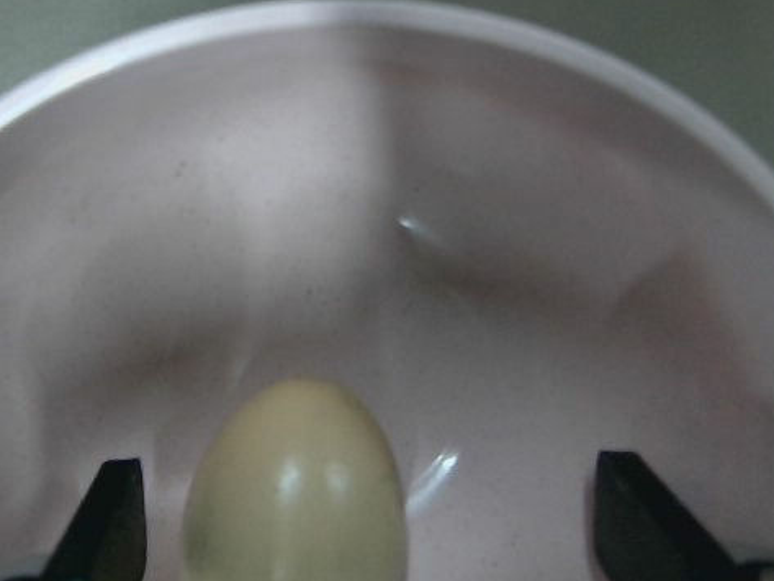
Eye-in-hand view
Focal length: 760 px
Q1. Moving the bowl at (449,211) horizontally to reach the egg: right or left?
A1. left

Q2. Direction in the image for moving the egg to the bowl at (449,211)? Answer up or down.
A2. up

